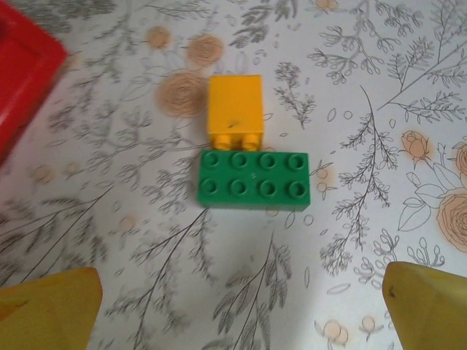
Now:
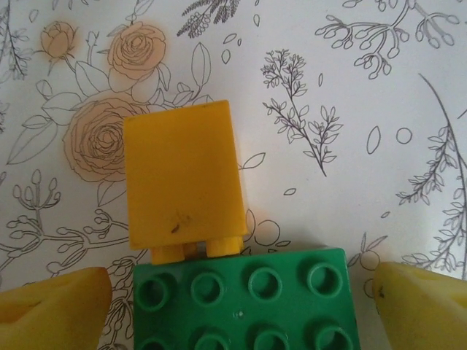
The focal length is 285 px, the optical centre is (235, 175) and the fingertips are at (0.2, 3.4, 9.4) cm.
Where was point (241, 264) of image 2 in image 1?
[257, 153]
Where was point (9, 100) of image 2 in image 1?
[124, 65]
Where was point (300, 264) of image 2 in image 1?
[286, 156]
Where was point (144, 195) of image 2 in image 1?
[216, 111]
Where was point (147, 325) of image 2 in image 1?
[208, 173]
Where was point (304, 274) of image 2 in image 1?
[287, 159]
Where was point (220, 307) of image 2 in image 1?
[245, 170]
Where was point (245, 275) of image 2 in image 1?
[258, 158]
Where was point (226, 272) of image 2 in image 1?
[249, 155]
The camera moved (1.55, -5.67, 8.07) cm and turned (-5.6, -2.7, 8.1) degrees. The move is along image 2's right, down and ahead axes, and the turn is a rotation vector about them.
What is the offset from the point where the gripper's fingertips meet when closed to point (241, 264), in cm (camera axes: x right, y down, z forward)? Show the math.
Same point in image 1: (257, 153)
Lens distortion: small
With the camera's turn undone = (257, 153) rotated by (5.6, 2.7, -8.1) degrees = (266, 121)
Shift in y = 121 - 264 = -143 px
Pixels from centre = 121 - 175 = -54 px
Depth = (focal length · move down - pixels from centre · move ahead) / shift = (285 · (-5.67) - (-54) · 8.07) / (-143) = (-1615.95 - (-435.78)) / (-143) = -1180.17 / (-143) = 8.3 cm
Right of the camera = (x - centre x) · depth / focal length = (241 - 235) · 8.3 / 285 = 0.2 cm
Down from the camera = (y - centre y) · depth / focal length = (264 - 175) · 8.3 / 285 = 2.6 cm
Offset = (right, down, depth) - fingertips = (0.2, 2.6, 8.3) - (0.2, 3.4, 9.4) = (0.0, -0.8, -1.1) cm
Between the fingers? maybe
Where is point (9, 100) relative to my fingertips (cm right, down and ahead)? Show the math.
Same point in image 1: (124, 65)
Lens distortion: small
With the camera's turn undone = (124, 65) rotated by (5.6, 2.7, -8.1) degrees = (118, 51)
Shift in x = 118 - 9 = 109 px
Pixels from centre = 118 - 235 = -117 px
Depth = (focal length · move right - pixels from centre · move ahead) / shift = (285 · 1.55 - (-117) · 8.07) / 109 = (441.75 - (-944.19)) / 109 = 1385.94 / 109 = 12.7 cm
Right of the camera ≈ -10.2 cm
Down from the camera ≈ -3.4 cm
Offset = (right, down, depth) - fingertips = (-10.2, -3.4, 12.7) - (0.2, 3.4, 9.4) = (-10.4, -6.8, 3.3) cm
Between the fingers? no
